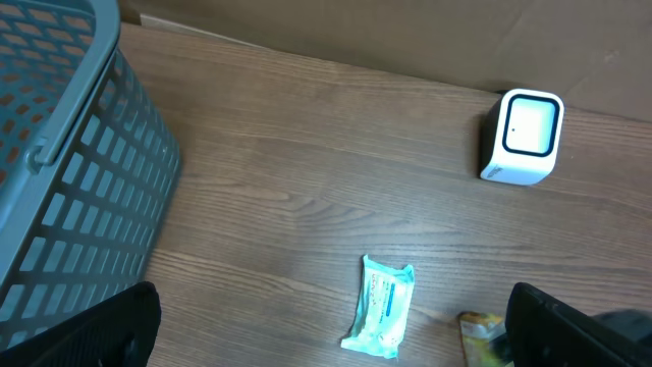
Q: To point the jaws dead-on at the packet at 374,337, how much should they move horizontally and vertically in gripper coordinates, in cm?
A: 6.1 centimetres to the right, 29.6 centimetres down.
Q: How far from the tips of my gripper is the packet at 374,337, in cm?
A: 37.8 centimetres.
